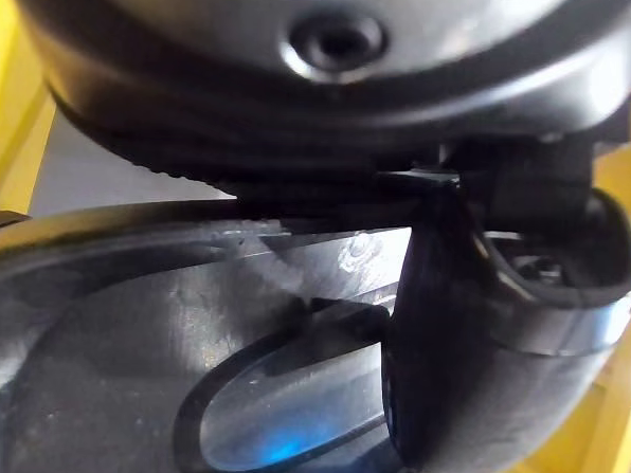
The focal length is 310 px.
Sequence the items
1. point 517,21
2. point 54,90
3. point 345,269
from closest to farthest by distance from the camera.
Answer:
point 517,21 < point 54,90 < point 345,269

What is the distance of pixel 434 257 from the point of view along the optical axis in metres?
0.065

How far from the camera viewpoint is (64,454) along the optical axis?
0.248 feet

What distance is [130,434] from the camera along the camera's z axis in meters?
0.082

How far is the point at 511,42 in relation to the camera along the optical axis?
3.9 centimetres

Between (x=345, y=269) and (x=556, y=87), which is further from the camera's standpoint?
(x=345, y=269)

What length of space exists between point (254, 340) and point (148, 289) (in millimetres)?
30

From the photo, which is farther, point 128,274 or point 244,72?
point 128,274

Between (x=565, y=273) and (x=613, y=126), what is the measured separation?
25 millimetres

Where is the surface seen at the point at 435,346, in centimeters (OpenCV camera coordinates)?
(2.7, 2.5, 6.8)

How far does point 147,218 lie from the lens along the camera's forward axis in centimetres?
7.1

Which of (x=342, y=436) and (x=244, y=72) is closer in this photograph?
(x=244, y=72)

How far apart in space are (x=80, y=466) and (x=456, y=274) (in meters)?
0.101

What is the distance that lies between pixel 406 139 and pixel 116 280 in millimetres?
64

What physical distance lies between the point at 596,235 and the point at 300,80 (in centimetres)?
5.8

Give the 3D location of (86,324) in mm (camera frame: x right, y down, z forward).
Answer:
(-49, 19, 69)

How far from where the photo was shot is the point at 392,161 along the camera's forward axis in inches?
2.29

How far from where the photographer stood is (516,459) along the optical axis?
69 millimetres

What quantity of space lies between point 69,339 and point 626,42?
0.109 m

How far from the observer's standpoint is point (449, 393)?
68mm

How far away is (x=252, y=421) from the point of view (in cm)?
9.6

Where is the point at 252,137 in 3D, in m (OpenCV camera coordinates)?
(-0.010, -0.016, 0.054)

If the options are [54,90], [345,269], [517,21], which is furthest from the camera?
[345,269]
